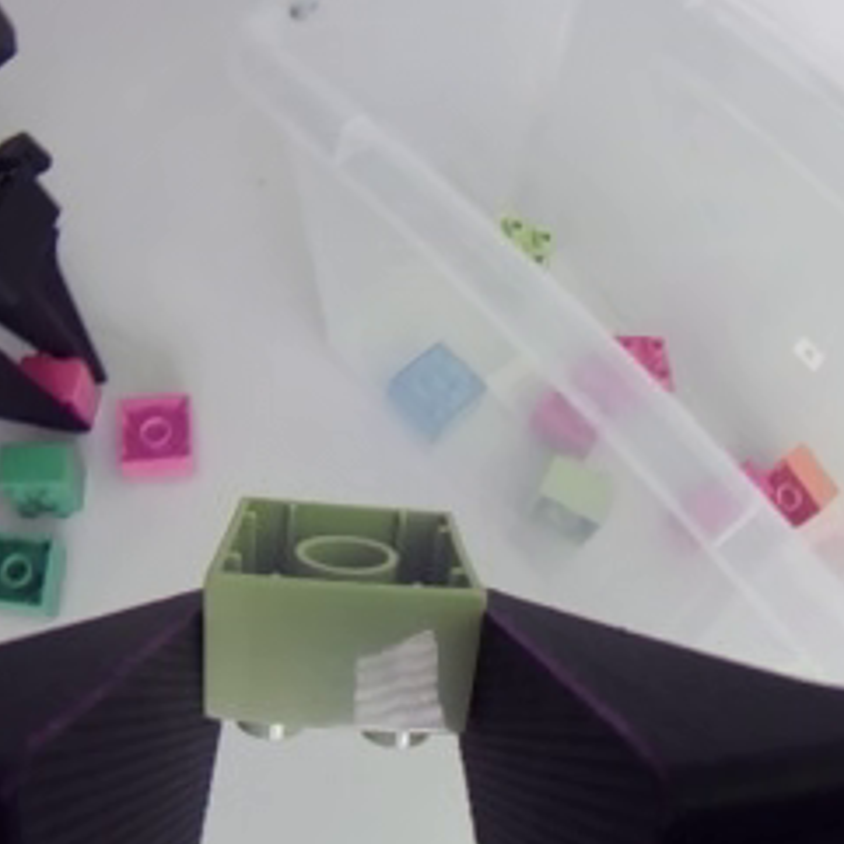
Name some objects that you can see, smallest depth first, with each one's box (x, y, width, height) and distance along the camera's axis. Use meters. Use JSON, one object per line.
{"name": "teal green block", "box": [203, 497, 284, 235], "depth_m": 0.088}
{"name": "pink block", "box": [532, 392, 67, 67], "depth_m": 0.225}
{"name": "light blue block", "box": [389, 343, 94, 98], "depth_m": 0.301}
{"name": "pink block", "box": [742, 462, 81, 63], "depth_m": 0.333}
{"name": "pink block", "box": [21, 354, 77, 73], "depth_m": 0.334}
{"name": "pink block", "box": [119, 392, 74, 88], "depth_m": 0.340}

